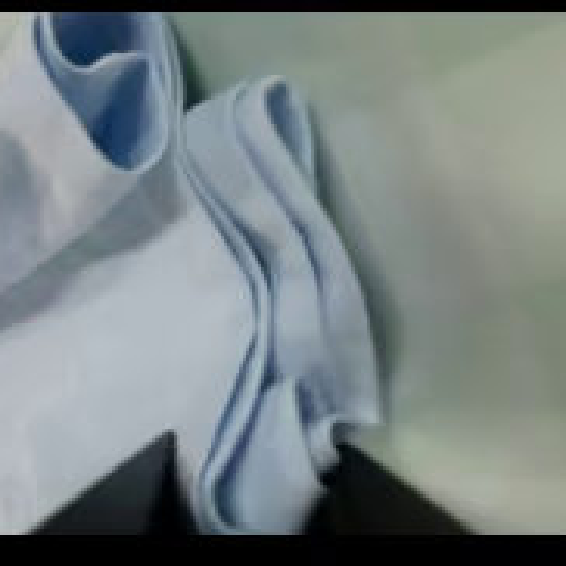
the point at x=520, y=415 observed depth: 14 centimetres.
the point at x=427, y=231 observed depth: 14 centimetres.
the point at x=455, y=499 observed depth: 16 centimetres.
